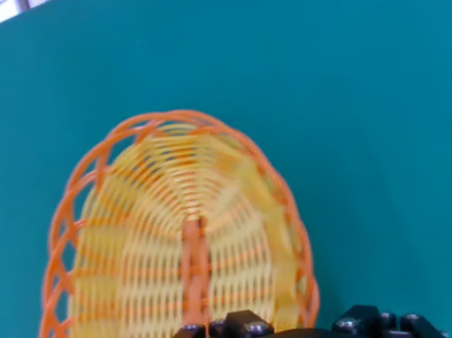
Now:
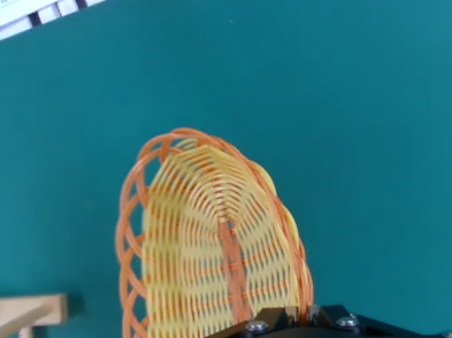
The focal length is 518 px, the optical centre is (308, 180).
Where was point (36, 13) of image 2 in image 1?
out of view
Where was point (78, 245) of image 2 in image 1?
out of view
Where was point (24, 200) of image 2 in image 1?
out of view
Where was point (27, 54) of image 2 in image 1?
out of view
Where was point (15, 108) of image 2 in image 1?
out of view
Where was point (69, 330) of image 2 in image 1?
out of view
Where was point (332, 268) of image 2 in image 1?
out of view
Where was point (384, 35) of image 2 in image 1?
[329, 87]
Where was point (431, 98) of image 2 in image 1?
[397, 179]
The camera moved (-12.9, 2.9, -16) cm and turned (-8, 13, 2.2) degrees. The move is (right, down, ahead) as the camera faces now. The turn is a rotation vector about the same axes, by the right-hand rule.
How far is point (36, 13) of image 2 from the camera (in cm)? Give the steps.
Same point in image 1: out of view, so can't triangulate
Depth by eye ≈ 44.0 cm
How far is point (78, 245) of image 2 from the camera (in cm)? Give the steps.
Same point in image 1: out of view, so can't triangulate
Depth by eye ≈ 44.4 cm
